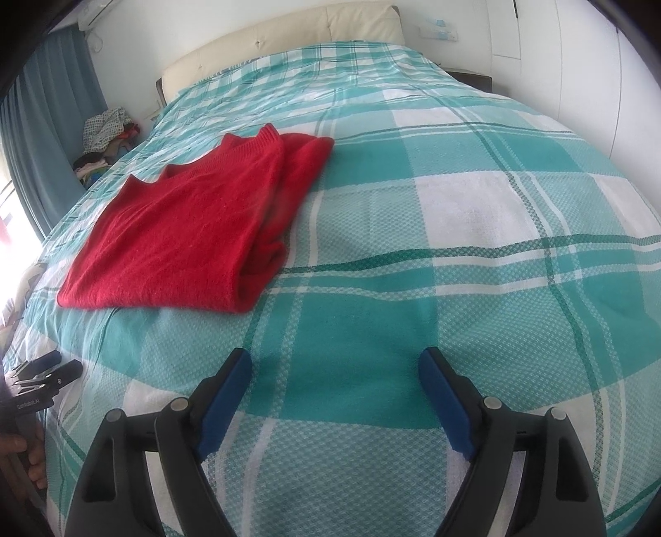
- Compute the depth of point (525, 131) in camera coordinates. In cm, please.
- 17.1 centimetres
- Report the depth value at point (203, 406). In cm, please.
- 6.5 centimetres
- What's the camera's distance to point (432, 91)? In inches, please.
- 11.8 inches
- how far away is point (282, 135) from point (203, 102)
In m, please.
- 1.305 metres
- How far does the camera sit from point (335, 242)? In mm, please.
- 144 millimetres
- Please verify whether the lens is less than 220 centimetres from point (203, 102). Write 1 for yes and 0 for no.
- 1
